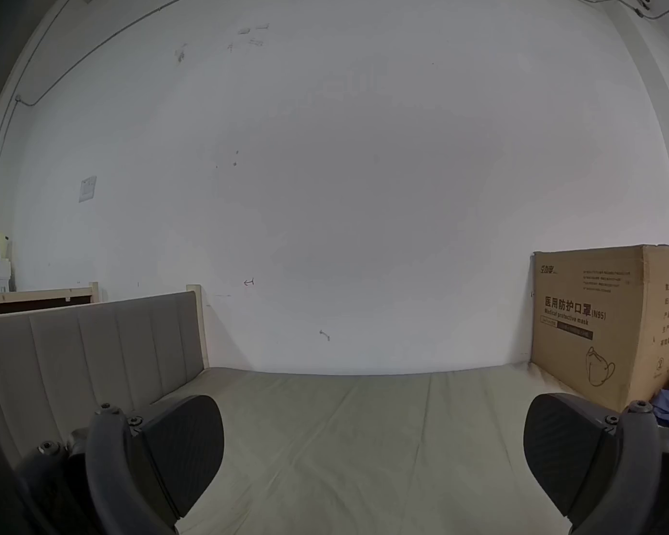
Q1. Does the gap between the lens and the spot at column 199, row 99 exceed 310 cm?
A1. no

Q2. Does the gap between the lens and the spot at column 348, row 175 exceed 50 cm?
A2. yes

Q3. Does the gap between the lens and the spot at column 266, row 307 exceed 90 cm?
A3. yes

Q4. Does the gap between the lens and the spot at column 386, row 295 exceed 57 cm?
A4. yes

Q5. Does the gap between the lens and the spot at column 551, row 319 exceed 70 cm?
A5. yes

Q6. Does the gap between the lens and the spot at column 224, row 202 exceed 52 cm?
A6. yes

